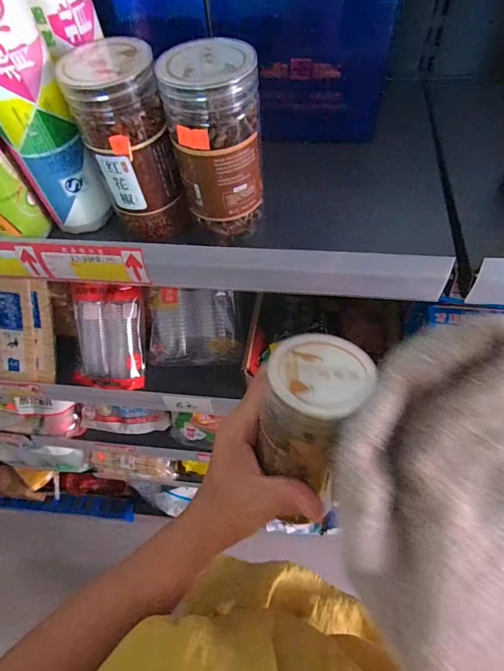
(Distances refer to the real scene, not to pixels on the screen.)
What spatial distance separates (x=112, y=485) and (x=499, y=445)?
1.471 meters

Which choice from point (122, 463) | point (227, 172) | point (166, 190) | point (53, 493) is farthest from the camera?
point (53, 493)

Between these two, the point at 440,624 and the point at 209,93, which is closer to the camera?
the point at 440,624

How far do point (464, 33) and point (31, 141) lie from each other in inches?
16.31

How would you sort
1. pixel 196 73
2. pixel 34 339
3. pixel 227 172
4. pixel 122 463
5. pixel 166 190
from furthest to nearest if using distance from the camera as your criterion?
pixel 122 463 > pixel 34 339 > pixel 166 190 > pixel 227 172 > pixel 196 73

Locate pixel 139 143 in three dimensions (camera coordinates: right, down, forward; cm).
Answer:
(-7.1, -12.1, 25.3)

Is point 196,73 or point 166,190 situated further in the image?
point 166,190

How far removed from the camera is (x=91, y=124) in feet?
0.803

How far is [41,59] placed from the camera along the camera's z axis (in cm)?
23.7

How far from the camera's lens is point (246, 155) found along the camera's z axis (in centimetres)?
25.5

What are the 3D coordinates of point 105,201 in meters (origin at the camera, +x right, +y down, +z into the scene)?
(-0.118, -0.108, 0.322)

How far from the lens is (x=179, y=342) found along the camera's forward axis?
1.835 ft

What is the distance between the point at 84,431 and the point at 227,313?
481mm

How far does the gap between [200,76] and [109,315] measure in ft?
1.278

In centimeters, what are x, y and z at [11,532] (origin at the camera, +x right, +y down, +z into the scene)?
(-110.5, 90.5, 183.3)

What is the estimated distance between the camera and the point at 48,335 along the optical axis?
571mm

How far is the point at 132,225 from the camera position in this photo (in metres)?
0.314

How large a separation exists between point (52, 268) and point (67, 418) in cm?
57.2

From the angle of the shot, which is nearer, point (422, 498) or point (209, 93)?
point (422, 498)

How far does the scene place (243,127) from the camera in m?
0.246

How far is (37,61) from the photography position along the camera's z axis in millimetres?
236

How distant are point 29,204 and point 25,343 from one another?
32.2 centimetres

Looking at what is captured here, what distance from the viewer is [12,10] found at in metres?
0.215
